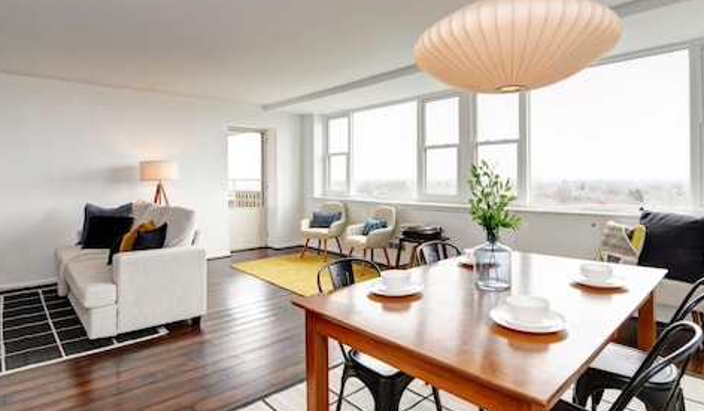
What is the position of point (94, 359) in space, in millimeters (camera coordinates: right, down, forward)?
(-1751, 1062, 2877)

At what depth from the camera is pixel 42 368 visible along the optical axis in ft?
9.01

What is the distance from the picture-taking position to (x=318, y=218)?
6364 mm

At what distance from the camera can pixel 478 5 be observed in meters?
1.54

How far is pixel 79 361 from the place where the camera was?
9.37 ft

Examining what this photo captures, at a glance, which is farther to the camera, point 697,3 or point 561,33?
point 697,3

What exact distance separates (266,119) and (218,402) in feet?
17.7

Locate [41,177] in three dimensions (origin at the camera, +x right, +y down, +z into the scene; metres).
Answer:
(-3.65, -0.32, 5.07)

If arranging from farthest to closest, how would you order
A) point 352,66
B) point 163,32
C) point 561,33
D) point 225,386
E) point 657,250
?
point 352,66 → point 163,32 → point 657,250 → point 225,386 → point 561,33

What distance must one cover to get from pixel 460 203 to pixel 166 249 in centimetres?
331

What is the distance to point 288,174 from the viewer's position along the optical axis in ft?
24.0

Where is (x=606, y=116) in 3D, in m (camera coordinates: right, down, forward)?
(2.44, -0.85, 3.78)

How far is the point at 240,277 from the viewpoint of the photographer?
5.12 metres

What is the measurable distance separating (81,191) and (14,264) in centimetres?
107

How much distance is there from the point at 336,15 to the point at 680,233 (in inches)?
121

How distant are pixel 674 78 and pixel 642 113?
362mm

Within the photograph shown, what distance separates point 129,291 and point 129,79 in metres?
3.09

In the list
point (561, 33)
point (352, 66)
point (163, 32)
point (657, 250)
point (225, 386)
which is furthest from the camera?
point (352, 66)

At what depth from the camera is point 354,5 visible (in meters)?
2.98

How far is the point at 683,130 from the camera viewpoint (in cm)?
332

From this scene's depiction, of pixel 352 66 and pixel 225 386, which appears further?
pixel 352 66

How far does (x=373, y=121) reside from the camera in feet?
21.1

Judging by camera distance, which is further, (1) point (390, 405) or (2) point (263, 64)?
(2) point (263, 64)
